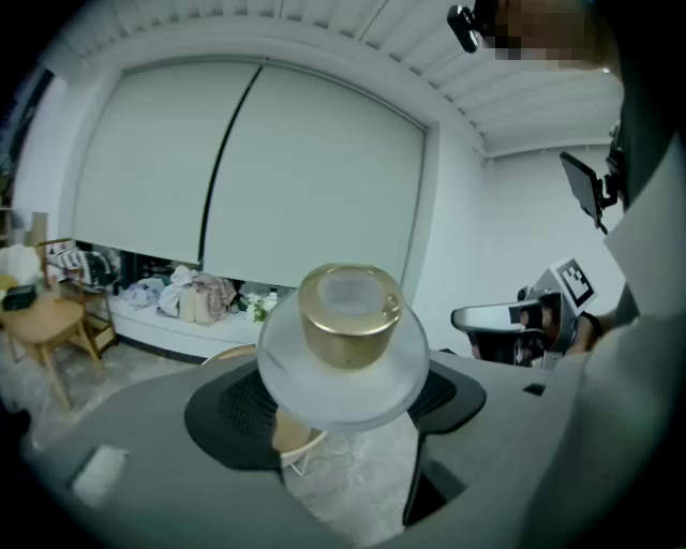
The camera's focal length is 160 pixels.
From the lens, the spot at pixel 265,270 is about 1.17 m away.
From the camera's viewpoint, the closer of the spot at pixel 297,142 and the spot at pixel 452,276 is the spot at pixel 297,142.
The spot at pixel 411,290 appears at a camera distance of 1.46 m.
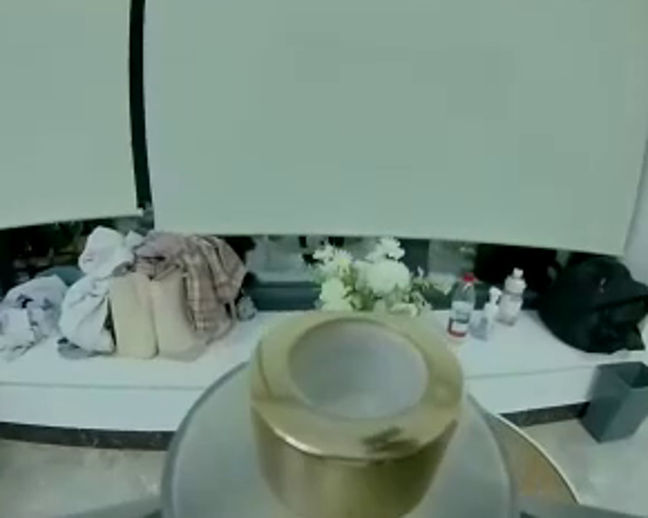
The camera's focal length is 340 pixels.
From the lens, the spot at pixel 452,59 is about 0.92 m away.
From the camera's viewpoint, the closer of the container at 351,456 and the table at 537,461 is the container.
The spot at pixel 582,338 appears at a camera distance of 0.97 m.
